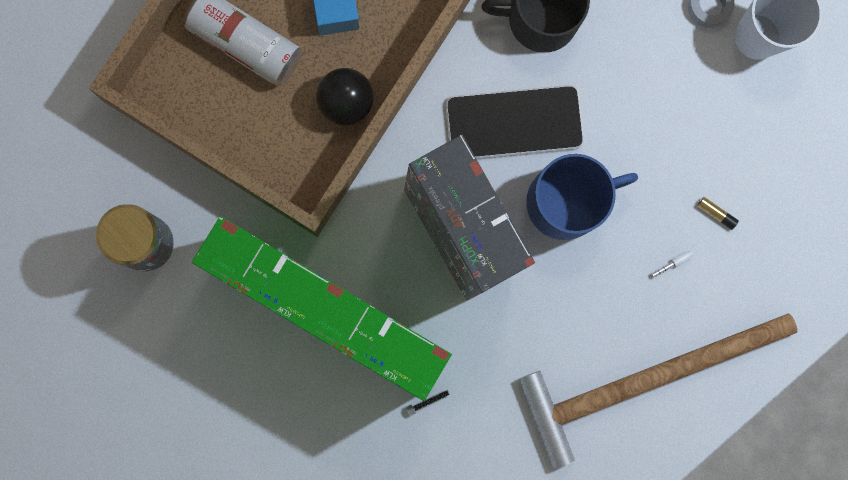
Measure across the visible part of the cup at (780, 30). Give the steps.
Physical span: about 10.0 cm
Edges: (735, 30), (817, 30)
Span in pixels = 817 - 735 = 82 px
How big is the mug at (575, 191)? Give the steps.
Physical span: about 10.5 cm
Edges: (543, 233), (599, 162)
Span in pixels = sqrt((599 - 543)^2 + (233 - 162)^2) = 90 px
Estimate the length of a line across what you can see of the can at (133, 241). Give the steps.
Physical span: about 6.2 cm
Edges: (122, 264), (148, 212)
Span in pixels = sqrt((148 - 122)^2 + (264 - 212)^2) = 58 px
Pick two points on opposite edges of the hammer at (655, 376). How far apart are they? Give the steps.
Physical span: about 32.5 cm
Edges: (536, 423), (795, 323)
Span in pixels = sqrt((795 - 536)^2 + (423 - 323)^2) = 278 px
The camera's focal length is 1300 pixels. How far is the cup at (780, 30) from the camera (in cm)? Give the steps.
Depth = focal length * physical span / span in pixels = 1300 * 10.0 / 82 = 158.5 cm
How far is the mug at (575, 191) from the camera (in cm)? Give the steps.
Depth = focal length * physical span / span in pixels = 1300 * 10.5 / 90 = 151.7 cm
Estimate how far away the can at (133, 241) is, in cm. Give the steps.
Depth = focal length * physical span / span in pixels = 1300 * 6.2 / 58 = 139.0 cm
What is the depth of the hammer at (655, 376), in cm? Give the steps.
Depth = focal length * physical span / span in pixels = 1300 * 32.5 / 278 = 152.0 cm
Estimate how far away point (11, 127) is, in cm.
152.1
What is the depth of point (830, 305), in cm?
154.1
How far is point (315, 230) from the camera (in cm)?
145.3
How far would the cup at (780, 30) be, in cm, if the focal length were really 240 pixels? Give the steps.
Depth = focal length * physical span / span in pixels = 240 * 10.0 / 82 = 29.3 cm
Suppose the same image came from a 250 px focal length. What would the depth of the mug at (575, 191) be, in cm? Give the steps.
Depth = focal length * physical span / span in pixels = 250 * 10.5 / 90 = 29.2 cm
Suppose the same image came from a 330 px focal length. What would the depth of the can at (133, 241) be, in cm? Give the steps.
Depth = focal length * physical span / span in pixels = 330 * 6.2 / 58 = 35.3 cm
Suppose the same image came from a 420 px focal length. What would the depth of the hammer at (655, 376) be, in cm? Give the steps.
Depth = focal length * physical span / span in pixels = 420 * 32.5 / 278 = 49.1 cm
